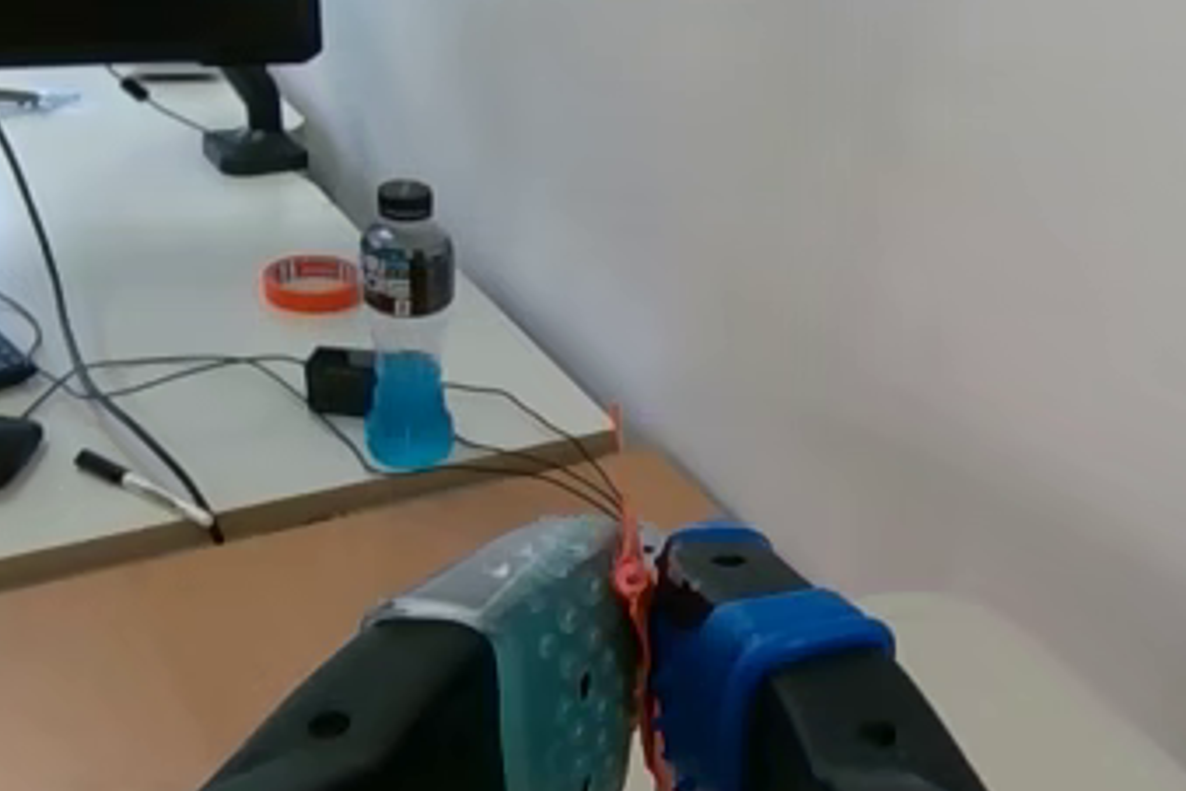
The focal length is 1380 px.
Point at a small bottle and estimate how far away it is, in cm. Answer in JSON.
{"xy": [400, 250], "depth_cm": 99.2}
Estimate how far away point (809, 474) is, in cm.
101.1
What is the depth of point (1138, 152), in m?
0.70
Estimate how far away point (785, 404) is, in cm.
101.5
